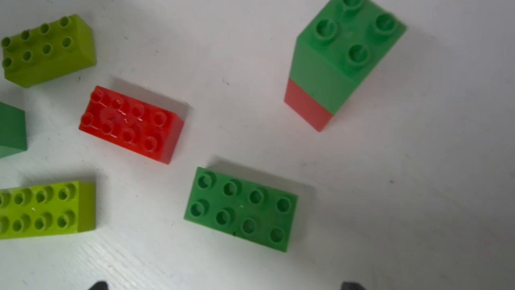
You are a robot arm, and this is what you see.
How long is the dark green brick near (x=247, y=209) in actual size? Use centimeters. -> 6
